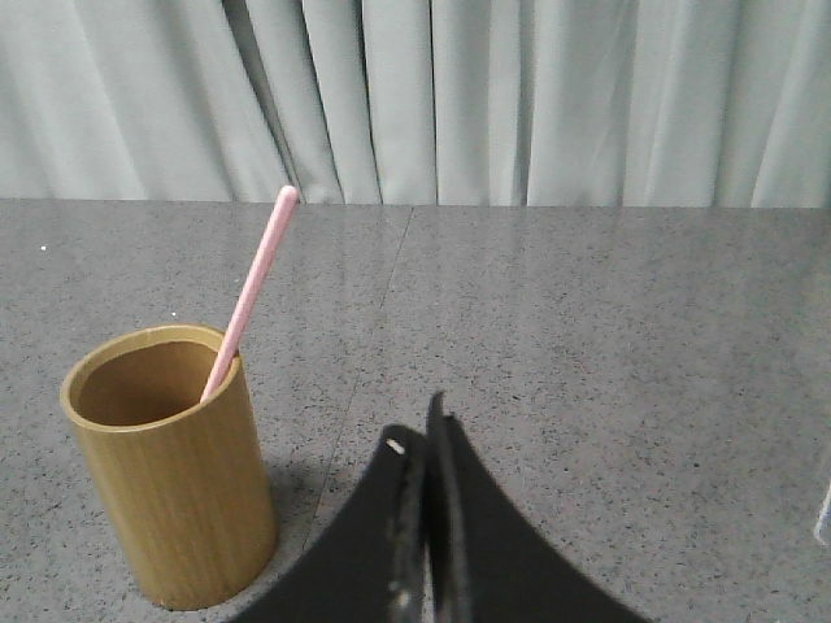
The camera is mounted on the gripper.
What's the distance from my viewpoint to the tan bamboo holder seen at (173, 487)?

294 millimetres.

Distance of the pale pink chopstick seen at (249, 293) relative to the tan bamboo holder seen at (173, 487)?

94 millimetres.

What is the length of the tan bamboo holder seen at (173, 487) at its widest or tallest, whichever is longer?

149 millimetres.

